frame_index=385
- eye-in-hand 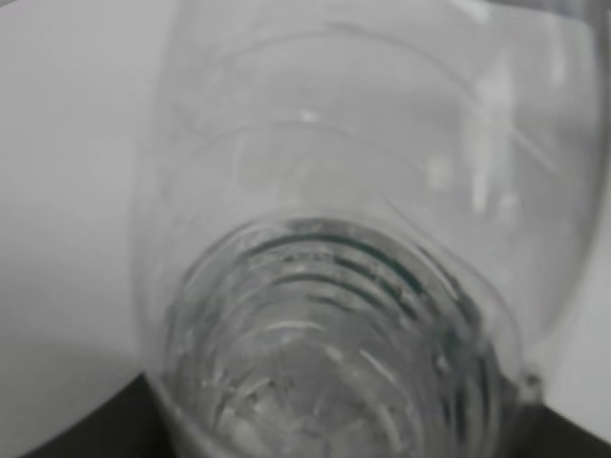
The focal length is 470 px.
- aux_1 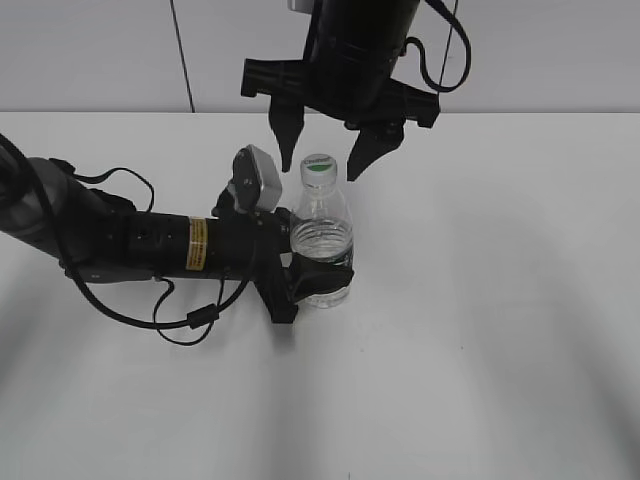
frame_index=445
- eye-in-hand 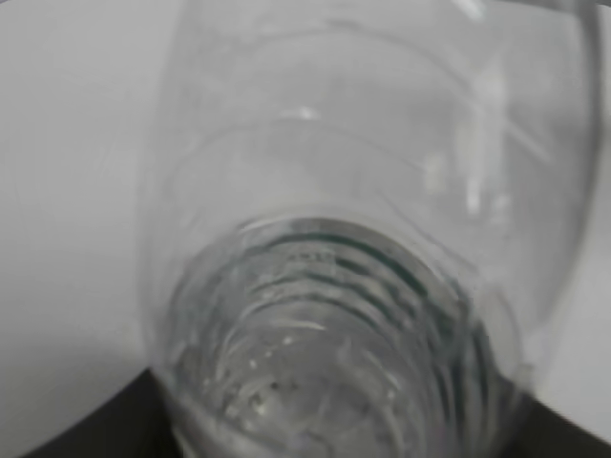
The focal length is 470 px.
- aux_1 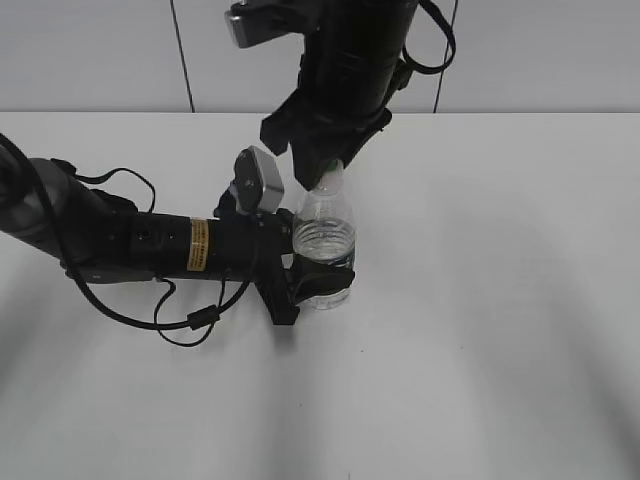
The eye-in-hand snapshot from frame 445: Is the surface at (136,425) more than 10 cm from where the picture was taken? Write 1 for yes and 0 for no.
0

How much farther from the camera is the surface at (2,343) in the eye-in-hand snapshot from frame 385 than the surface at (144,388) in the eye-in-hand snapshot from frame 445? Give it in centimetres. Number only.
5.0

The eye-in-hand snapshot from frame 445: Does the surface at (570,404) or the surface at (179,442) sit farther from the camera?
surface at (570,404)

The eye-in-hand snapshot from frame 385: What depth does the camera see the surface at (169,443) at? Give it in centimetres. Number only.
6.9

